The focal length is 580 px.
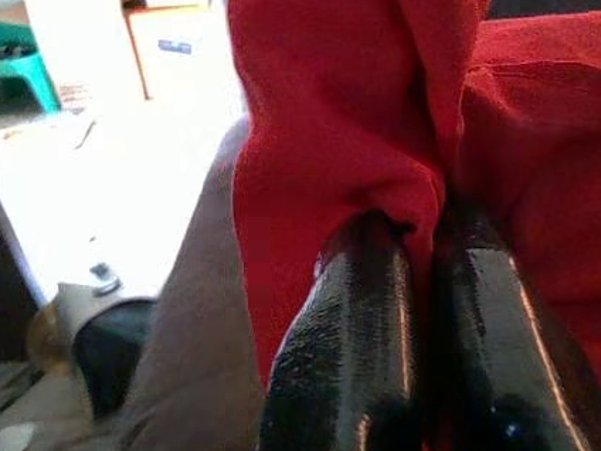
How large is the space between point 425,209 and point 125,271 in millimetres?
1088

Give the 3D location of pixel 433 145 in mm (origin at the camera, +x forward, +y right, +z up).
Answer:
(89, 21, 13)

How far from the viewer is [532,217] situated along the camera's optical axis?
0.094 metres

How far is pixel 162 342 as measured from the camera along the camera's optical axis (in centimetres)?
46.6

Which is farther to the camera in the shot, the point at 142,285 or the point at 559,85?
the point at 142,285

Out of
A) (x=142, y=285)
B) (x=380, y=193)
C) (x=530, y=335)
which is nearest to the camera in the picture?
(x=530, y=335)

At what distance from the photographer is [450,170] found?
90 mm

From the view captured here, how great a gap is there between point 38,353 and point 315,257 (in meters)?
1.196

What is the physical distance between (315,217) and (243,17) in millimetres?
35

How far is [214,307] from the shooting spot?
476 mm

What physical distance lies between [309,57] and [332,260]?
0.111 ft

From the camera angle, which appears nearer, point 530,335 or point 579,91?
point 530,335

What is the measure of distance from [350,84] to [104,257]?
114.1cm

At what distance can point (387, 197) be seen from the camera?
0.086m

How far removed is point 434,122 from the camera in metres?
0.087

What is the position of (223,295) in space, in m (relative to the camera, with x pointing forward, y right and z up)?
(0.486, -0.062, -0.057)

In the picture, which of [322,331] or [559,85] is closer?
[322,331]

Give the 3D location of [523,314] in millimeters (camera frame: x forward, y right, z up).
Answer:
(61, 25, -10)

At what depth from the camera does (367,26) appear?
0.084m

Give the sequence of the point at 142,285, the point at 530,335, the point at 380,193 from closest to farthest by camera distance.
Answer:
the point at 530,335 → the point at 380,193 → the point at 142,285

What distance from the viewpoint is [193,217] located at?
0.637 metres

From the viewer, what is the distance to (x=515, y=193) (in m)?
0.095

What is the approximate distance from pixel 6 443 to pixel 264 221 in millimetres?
711
